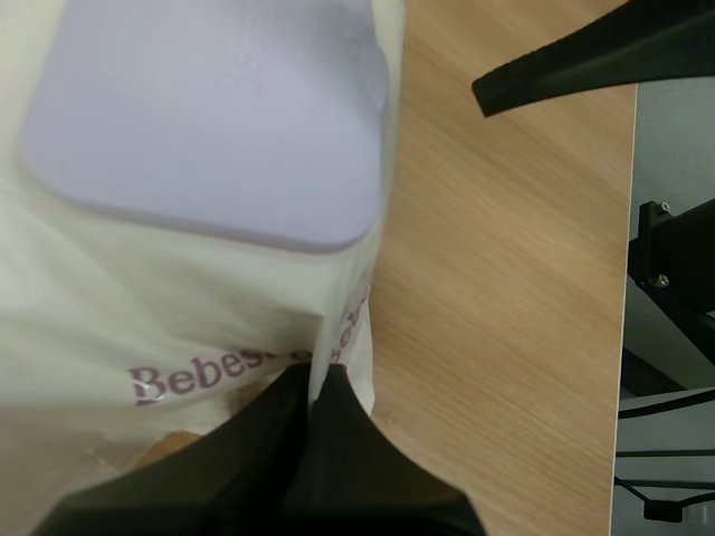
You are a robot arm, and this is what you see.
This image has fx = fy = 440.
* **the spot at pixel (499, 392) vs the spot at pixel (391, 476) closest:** the spot at pixel (391, 476)
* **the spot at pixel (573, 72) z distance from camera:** 0.111m
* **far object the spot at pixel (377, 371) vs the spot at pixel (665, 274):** the spot at pixel (665, 274)
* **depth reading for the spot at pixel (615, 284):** 0.265m
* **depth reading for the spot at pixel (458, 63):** 0.282m
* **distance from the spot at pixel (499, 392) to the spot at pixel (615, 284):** 0.123m
